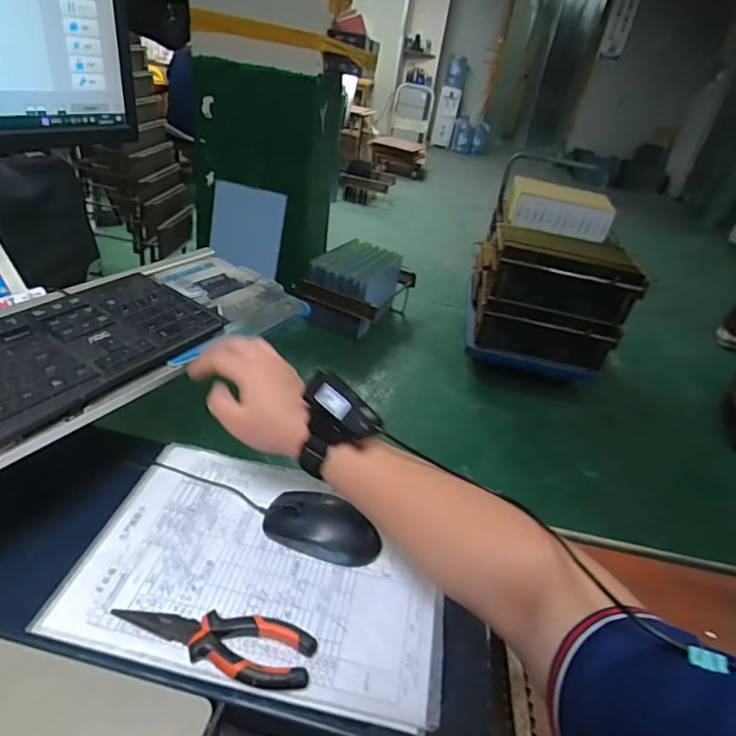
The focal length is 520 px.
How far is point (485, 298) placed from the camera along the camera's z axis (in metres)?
2.214

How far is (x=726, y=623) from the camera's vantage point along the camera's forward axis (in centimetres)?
96.0

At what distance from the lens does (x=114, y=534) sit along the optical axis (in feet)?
1.531

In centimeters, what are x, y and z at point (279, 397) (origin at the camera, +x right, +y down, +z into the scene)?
(-7.6, 2.6, 44.3)

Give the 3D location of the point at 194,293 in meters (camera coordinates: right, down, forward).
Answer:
(-0.220, -0.095, 0.657)

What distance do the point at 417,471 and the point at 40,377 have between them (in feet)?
1.087

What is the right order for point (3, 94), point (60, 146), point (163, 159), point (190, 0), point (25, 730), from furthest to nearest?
point (163, 159)
point (60, 146)
point (190, 0)
point (3, 94)
point (25, 730)

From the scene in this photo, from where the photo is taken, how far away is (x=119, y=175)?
7.620ft

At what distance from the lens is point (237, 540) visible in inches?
19.03

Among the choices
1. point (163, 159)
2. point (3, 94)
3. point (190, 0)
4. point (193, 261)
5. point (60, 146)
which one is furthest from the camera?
point (163, 159)

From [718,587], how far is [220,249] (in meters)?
2.255

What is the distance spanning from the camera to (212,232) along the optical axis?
2.445 m

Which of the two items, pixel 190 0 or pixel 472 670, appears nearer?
pixel 472 670

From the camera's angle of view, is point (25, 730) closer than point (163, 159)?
Yes

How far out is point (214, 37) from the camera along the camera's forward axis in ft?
6.706

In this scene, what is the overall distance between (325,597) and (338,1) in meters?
2.258

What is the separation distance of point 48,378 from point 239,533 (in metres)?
0.218

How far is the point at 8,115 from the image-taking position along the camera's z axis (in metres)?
0.499

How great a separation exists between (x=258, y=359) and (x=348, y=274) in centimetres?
206.7

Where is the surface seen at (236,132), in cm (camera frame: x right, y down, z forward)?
(-57.6, -102.8, 225.8)

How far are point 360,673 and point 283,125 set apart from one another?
2.245m

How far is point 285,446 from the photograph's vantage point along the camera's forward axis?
442 mm

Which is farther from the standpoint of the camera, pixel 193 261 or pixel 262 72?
pixel 262 72
